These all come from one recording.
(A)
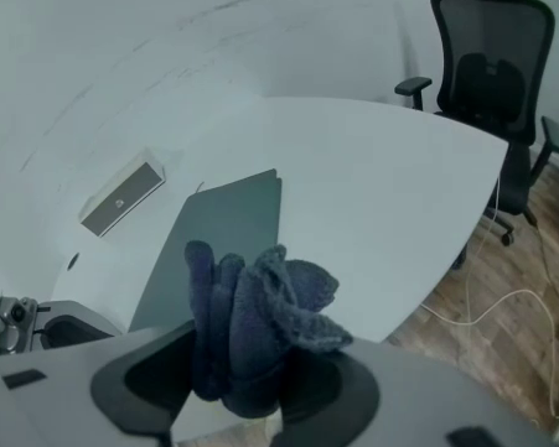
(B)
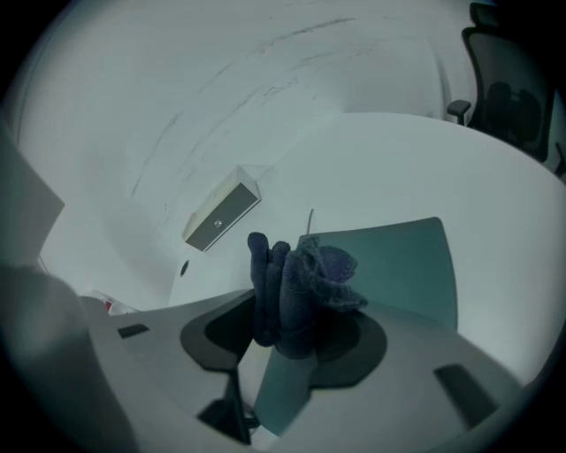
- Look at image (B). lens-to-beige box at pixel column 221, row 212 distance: 30.1 cm.
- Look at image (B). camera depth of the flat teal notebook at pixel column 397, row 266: 8.3 cm.
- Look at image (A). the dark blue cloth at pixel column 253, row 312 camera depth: 7.9 cm.
